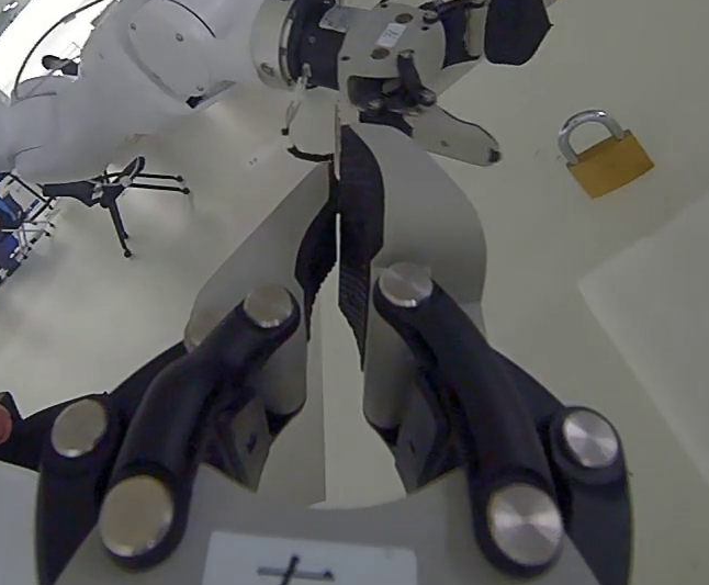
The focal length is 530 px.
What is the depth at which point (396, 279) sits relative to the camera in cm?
9.4

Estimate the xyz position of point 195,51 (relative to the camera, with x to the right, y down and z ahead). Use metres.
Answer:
(-0.109, -0.166, 0.335)

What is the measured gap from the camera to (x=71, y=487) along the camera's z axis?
0.069 meters

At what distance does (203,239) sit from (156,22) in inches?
108.14

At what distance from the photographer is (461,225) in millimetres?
106

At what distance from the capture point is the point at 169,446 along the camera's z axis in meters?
0.068

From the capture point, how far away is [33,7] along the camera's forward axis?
13.974 ft

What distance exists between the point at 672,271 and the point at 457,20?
0.604 feet

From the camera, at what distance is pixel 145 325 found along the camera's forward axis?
2811mm

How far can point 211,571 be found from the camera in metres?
0.060

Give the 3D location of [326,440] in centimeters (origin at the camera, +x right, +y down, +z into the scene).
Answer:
(-1.9, 10.3, 40.9)

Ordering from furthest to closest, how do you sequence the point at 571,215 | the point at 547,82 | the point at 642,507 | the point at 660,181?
the point at 547,82, the point at 571,215, the point at 660,181, the point at 642,507

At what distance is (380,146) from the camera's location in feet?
0.378

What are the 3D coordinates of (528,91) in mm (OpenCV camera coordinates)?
(165, -184, 474)

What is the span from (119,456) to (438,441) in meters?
0.044

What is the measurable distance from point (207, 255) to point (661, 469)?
2.746 metres

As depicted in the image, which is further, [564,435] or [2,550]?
[2,550]

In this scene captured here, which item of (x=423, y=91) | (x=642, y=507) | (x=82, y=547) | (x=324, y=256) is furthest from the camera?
(x=423, y=91)

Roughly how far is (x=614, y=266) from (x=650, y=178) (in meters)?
0.066

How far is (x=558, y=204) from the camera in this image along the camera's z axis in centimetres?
37.6

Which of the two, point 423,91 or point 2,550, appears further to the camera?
point 2,550

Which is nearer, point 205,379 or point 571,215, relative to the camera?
point 205,379

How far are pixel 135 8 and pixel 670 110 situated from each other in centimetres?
38.2
